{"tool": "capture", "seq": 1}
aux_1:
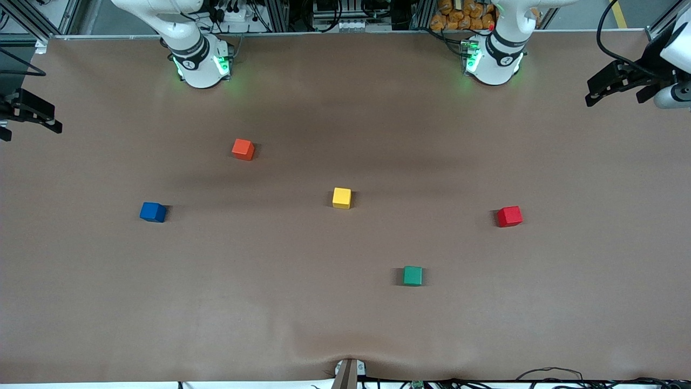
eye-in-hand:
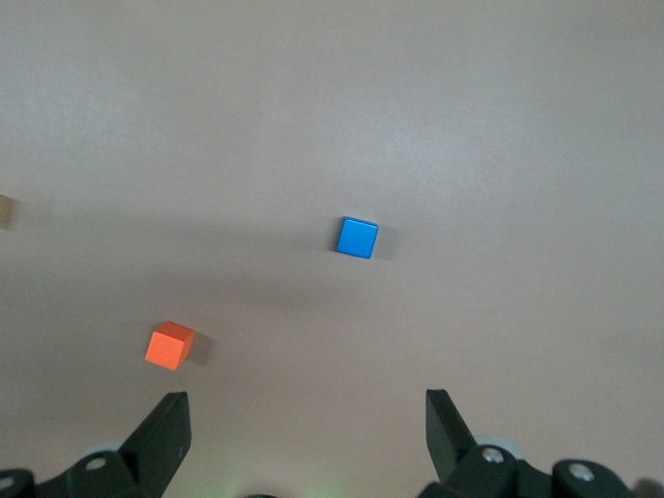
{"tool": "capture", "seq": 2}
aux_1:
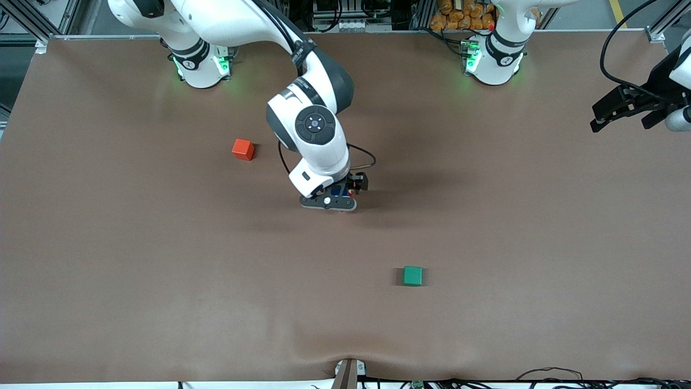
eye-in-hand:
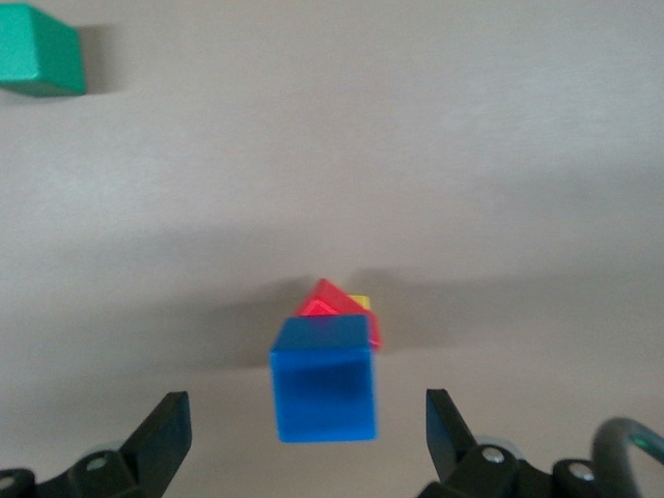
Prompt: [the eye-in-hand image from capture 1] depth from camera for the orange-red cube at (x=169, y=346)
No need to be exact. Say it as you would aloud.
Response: six hundred six millimetres

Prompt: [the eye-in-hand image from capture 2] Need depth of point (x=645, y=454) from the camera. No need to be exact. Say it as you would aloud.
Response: three hundred fifty millimetres

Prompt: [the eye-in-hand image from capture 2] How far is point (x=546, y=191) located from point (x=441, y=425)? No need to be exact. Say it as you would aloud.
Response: two hundred fifty-four millimetres

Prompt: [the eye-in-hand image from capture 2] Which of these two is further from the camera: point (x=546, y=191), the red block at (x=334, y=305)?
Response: point (x=546, y=191)

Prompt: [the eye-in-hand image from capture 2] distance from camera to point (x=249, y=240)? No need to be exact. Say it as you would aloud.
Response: three hundred thirty-six millimetres

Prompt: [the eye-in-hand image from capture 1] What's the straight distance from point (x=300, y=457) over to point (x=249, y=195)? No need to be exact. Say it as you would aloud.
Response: four hundred fifty-two millimetres

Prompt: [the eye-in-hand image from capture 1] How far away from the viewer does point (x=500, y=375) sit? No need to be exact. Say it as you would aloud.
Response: six hundred fifty-three millimetres

